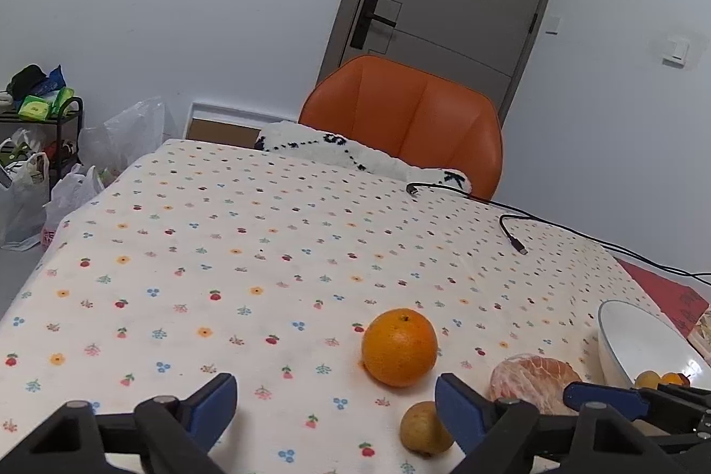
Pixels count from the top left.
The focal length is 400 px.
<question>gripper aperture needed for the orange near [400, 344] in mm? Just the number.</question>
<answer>42</answer>
